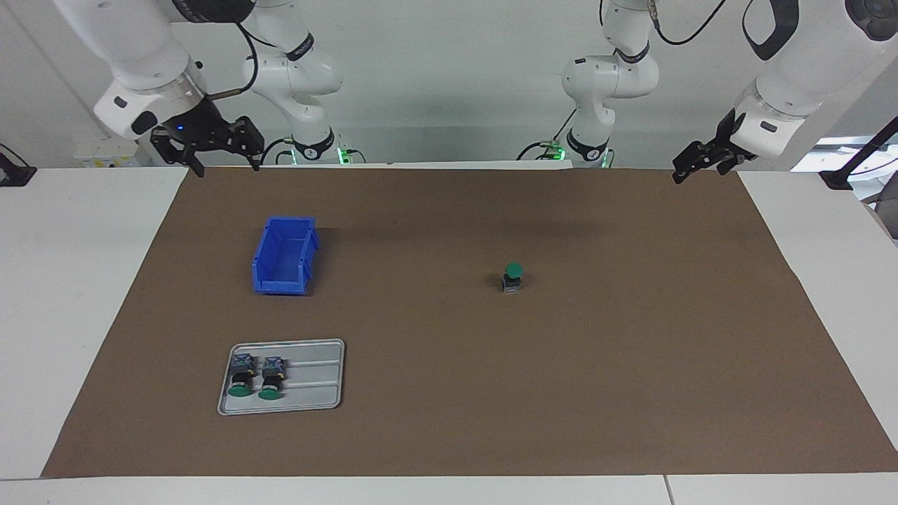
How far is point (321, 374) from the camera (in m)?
0.883
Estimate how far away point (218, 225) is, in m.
1.105
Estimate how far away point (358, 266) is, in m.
1.044
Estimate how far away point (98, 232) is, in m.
1.082
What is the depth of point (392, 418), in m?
0.839
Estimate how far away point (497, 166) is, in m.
1.252
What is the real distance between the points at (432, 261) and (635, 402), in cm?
53.4
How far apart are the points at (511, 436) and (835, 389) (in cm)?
69.1
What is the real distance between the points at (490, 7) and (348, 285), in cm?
110.4
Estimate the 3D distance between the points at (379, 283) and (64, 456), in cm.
65.7
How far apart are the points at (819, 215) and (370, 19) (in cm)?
150.0
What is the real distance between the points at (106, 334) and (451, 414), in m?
0.756
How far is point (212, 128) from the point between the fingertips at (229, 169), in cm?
12.5
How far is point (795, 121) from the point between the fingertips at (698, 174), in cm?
21.2
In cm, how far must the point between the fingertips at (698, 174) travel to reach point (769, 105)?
22.2
